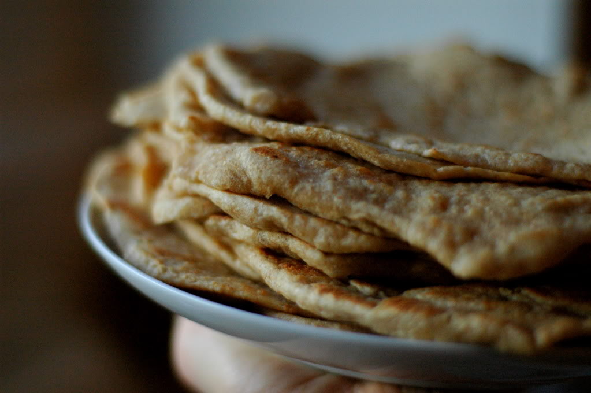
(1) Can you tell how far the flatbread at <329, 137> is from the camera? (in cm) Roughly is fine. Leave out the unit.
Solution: 26
